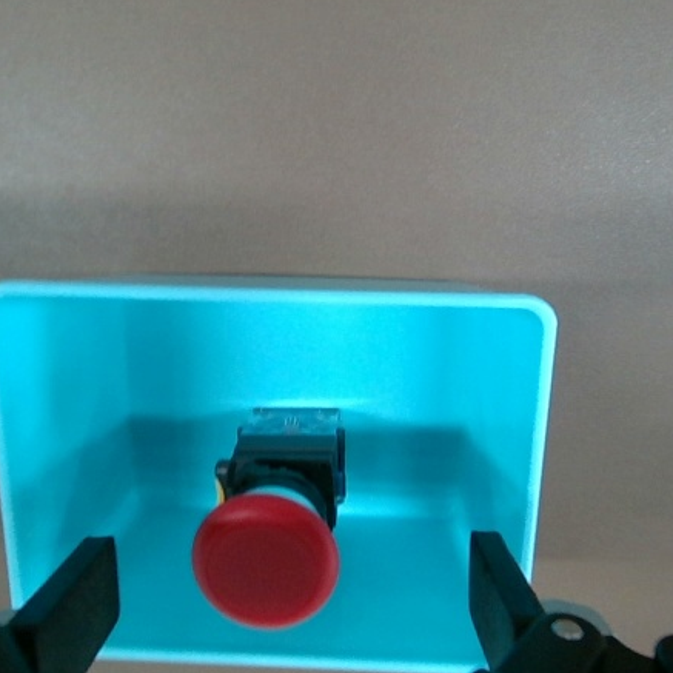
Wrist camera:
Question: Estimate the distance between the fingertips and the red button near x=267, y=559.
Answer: 15 mm

